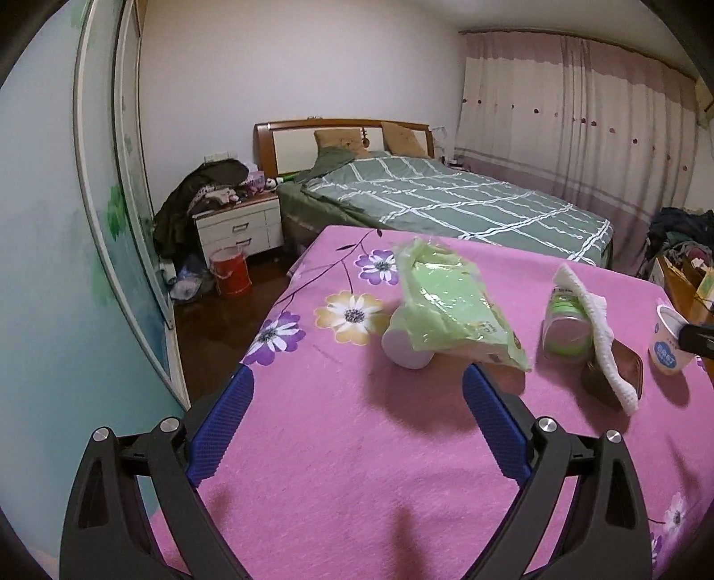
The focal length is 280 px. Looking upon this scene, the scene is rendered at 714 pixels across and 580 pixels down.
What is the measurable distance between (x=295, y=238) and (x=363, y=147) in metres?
1.073

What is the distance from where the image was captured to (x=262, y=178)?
1.823m

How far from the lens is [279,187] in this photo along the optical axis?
1.845 m

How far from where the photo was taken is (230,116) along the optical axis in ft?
5.212

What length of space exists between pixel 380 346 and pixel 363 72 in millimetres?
2727

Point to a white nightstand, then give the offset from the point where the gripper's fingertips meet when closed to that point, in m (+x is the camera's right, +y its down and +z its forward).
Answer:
(241, 229), offset (-0.741, -0.460, 1.541)

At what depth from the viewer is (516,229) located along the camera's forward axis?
3.292ft

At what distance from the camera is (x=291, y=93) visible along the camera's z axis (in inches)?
68.81

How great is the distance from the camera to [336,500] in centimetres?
12.2

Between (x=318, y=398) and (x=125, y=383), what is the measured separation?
1.760 feet

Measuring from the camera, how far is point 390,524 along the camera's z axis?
109 mm

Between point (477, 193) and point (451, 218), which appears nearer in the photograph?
point (451, 218)

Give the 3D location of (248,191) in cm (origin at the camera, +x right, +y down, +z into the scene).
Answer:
(-72.2, -71.1, 170.0)

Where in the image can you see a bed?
(469, 205)

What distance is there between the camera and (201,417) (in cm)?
7.2

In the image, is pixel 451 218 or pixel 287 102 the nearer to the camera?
pixel 451 218

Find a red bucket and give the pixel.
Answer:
[230,272]

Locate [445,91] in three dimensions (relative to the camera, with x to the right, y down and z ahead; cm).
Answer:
(109.7, -243.2, 249.4)

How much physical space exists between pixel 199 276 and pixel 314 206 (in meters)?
0.899

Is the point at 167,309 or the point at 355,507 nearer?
the point at 355,507
